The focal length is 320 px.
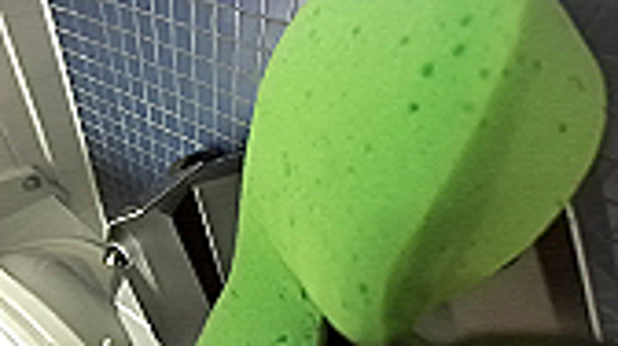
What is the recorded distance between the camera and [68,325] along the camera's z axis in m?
0.650

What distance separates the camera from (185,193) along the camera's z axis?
0.466 meters

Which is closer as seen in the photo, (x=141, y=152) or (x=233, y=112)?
(x=233, y=112)

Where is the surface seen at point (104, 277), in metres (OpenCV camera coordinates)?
(-0.490, 0.256, 0.801)

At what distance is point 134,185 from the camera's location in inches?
39.27

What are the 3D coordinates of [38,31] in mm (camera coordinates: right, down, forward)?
(-660, -365, 803)

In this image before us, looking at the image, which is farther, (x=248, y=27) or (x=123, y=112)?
(x=123, y=112)

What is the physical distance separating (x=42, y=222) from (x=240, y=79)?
2.406 feet

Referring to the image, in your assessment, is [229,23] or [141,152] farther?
[141,152]

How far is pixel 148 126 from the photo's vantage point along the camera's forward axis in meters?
0.811

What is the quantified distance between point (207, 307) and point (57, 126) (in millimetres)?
797

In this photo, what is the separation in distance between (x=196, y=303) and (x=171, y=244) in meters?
0.103

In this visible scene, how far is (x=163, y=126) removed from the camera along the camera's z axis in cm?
78.0

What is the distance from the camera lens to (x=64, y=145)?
3.155ft

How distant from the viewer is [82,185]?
106.4cm

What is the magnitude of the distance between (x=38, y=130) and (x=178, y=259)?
28.94 inches

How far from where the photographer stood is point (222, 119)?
2.192 ft

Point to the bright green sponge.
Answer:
[406, 167]

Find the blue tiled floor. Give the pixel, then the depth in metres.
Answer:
(156,82), 0.716 metres
